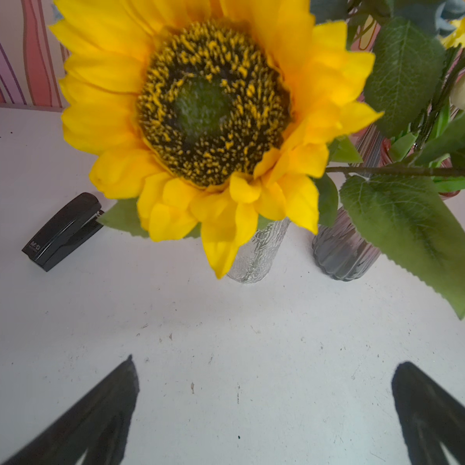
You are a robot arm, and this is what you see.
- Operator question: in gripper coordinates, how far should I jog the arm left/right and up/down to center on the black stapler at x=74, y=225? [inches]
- To line the gripper up with the black stapler at x=74, y=225 in its own frame, it should move 9.8 in to the left and 2.4 in down.
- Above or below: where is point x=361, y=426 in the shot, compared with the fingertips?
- In the shot, point x=361, y=426 is below the fingertips.
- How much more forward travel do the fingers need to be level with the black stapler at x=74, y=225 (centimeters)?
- Roughly 24.4 cm ahead of the tips.
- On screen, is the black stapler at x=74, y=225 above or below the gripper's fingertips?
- The black stapler at x=74, y=225 appears above the gripper's fingertips in the image.
